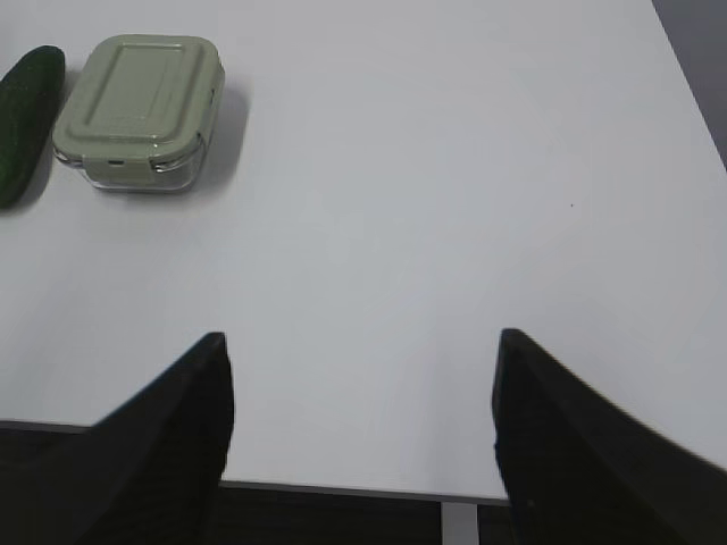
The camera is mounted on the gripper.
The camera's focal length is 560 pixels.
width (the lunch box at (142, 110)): 4 in
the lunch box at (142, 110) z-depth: 16 in
